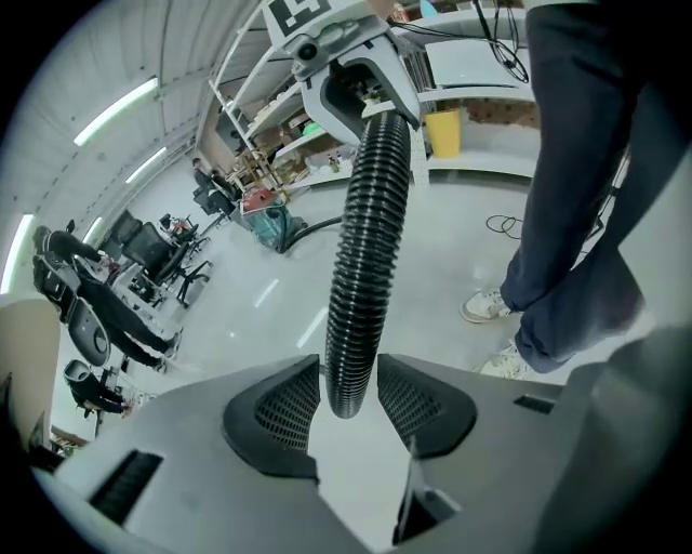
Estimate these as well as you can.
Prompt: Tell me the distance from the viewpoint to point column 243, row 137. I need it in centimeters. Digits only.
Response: 148.4

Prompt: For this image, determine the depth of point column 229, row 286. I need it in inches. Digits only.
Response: 46.0

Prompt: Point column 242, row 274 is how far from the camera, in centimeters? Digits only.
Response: 119.8

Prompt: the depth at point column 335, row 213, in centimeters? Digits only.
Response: 121.5

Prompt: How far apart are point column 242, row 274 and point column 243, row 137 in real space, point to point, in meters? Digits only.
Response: 1.817

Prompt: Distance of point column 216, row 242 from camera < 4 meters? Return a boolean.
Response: True

